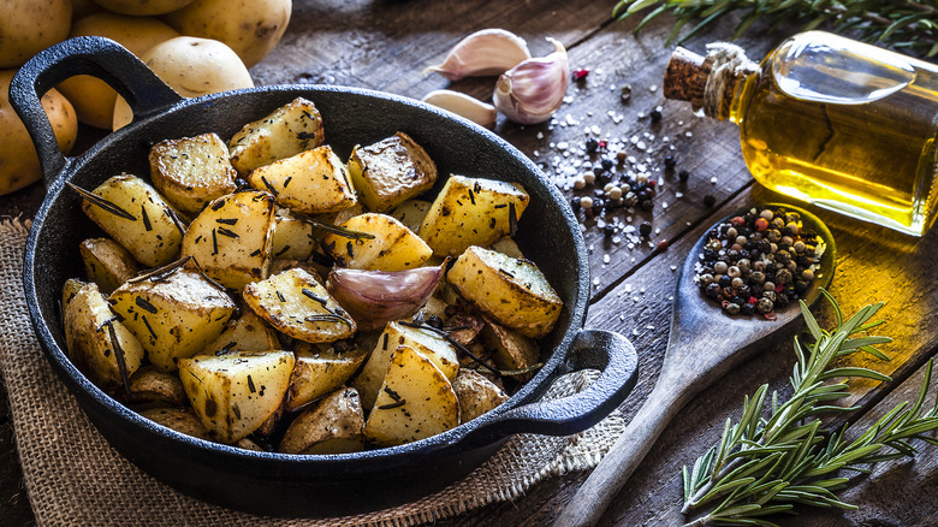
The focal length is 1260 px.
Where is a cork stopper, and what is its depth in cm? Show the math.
Position in the image: (687, 77)
Endpoints: (687, 49), (694, 110)
Span in the image = sqrt((694 - 687)^2 + (110 - 49)^2) = 61 px
Physical span ≈ 2.5 cm
Distance from the camera = focal length * physical span / span in the image = 1260 * 2.5 / 61 = 51.6 cm
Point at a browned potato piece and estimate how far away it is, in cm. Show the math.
Position in the image: (172, 313)
Endpoints: (112, 307), (230, 317)
Span in the image = sqrt((230 - 112)^2 + (317 - 307)^2) = 118 px
Physical span ≈ 3.7 cm
Distance from the camera = focal length * physical span / span in the image = 1260 * 3.7 / 118 = 39.5 cm
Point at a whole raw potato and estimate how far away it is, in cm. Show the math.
Position in the image: (191, 70)
Endpoints: (118, 98), (238, 58)
Span in the image = sqrt((238 - 118)^2 + (98 - 58)^2) = 126 px
Physical span ≈ 5.0 cm
Distance from the camera = focal length * physical span / span in the image = 1260 * 5.0 / 126 = 50.0 cm
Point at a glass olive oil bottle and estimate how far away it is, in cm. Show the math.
Position in the image: (826, 123)
Endpoints: (672, 55), (934, 169)
Span in the image = sqrt((934 - 672)^2 + (169 - 55)^2) = 286 px
Physical span ≈ 11.1 cm
Distance from the camera = focal length * physical span / span in the image = 1260 * 11.1 / 286 = 48.9 cm
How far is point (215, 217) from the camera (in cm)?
41.6
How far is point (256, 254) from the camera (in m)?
0.416
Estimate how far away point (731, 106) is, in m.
0.513
